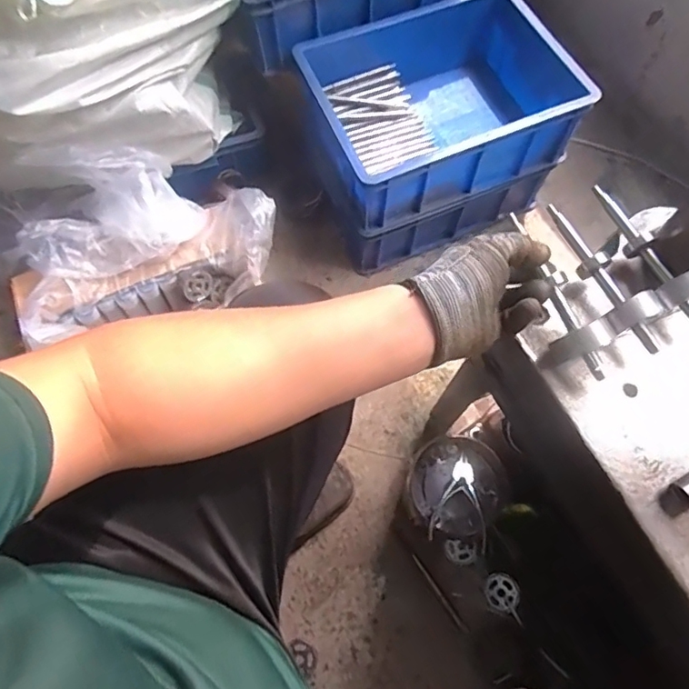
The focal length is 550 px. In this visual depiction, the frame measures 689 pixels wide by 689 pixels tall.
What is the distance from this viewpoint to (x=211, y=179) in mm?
1007

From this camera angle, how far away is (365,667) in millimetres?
801

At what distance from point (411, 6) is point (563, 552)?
0.882 m

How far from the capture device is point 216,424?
0.393 m

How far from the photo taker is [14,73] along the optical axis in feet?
2.182

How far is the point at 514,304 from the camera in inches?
18.26

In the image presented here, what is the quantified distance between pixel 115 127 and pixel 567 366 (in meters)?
0.702

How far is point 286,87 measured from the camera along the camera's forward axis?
0.984 meters

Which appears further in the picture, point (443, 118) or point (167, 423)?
point (443, 118)

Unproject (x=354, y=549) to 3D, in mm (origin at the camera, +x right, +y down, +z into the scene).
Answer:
(14, 306, 854)

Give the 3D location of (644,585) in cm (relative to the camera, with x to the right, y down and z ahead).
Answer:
(40.7, 32.6, 77.5)

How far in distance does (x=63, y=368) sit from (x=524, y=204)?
89.9 cm

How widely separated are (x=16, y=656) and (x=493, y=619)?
0.709 metres

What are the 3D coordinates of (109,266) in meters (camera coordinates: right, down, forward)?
(-0.373, -0.124, 0.877)

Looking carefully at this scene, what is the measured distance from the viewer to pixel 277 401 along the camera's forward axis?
0.394m

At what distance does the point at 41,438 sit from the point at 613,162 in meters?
1.143

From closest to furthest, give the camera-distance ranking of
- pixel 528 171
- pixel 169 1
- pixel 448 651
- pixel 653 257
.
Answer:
pixel 653 257, pixel 169 1, pixel 448 651, pixel 528 171

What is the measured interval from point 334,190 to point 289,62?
0.223 m

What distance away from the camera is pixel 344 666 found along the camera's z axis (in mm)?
804

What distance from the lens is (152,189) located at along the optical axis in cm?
84.0

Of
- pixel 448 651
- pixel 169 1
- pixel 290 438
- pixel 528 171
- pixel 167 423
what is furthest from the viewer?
pixel 528 171

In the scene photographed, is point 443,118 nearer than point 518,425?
No

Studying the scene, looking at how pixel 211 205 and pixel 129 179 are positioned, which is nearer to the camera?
pixel 129 179
